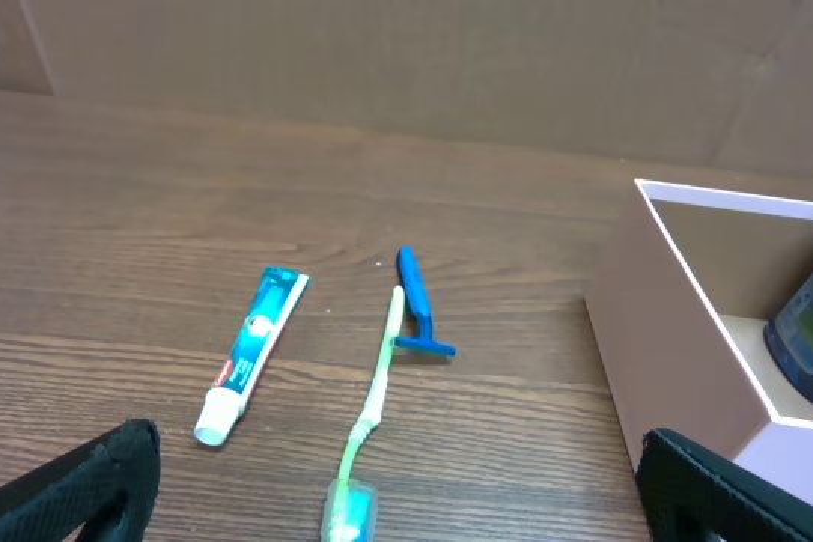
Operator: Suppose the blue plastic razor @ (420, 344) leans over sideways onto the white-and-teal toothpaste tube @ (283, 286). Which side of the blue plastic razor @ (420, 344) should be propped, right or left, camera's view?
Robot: Left
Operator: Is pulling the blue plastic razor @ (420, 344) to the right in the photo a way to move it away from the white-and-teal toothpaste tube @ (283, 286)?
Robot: Yes
